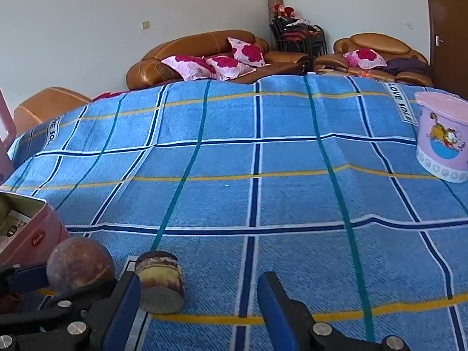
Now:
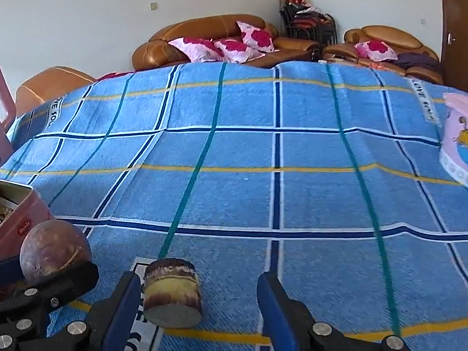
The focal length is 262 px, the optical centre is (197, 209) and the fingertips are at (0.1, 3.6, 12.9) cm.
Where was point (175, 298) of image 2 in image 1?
[159, 282]
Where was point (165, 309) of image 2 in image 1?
[151, 295]
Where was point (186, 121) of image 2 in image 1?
[174, 136]
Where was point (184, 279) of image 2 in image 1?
[167, 267]
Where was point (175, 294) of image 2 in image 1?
[159, 278]
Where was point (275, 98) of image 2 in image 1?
[255, 111]
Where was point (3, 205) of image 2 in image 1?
[15, 218]
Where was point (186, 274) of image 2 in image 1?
[169, 263]
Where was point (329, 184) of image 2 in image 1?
[304, 185]
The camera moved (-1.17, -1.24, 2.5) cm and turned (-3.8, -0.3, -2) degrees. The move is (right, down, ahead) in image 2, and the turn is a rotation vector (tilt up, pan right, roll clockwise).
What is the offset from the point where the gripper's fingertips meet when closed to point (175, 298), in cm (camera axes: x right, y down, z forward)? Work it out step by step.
In image 1: (159, 282)
Lens distortion: small
With the camera's turn undone = (159, 282) rotated by (3.8, 0.3, 2) degrees = (159, 262)
Parallax in y = 262 − 298 = -36 px
Pixels from centre = 262 − 209 = 53 px
Depth = (focal length × move down − pixels from centre × move ahead) ÷ parallax = (262 × (-1.24) − 53 × 2.5) ÷ (-36) = (-324.88 − 132.5) ÷ (-36) = -457.38 ÷ (-36) = 12.7 cm
Right of the camera ≈ -1.1 cm
Down from the camera ≈ 4.6 cm
From the fingertips = (right, down, depth) − fingertips = (-1.1, 4.6, 12.7) − (0.1, 3.6, 12.9) = (-1.2, 1.0, -0.2) cm
Would the fingertips close on that exact spot? yes
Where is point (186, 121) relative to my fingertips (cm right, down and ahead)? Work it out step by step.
In image 1: (174, 136)
Lens distortion: small
With the camera's turn undone = (174, 136) rotated by (3.8, 0.3, 2) degrees = (178, 116)
Parallax in x = 178 − 186 = -8 px, too small to triangulate
Estimated depth ≈ 32.2 cm
Right of the camera ≈ -1.4 cm
Down from the camera ≈ -11.3 cm
From the fingertips = (right, down, depth) − fingertips = (-1.4, -11.3, 32.2) − (0.1, 3.6, 12.9) = (-1.5, -14.9, 19.3) cm
Would the fingertips close on that exact spot? no
